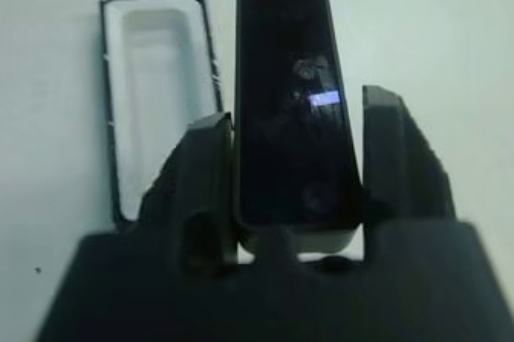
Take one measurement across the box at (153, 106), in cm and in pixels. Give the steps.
Real span ≈ 4.7 cm
Endpoints: (107, 109), (220, 102)
Span in the image = √((220 − 107)² + (109 − 102)²) = 113 px
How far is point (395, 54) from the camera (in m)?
0.255
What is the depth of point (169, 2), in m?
0.213
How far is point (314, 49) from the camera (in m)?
0.115
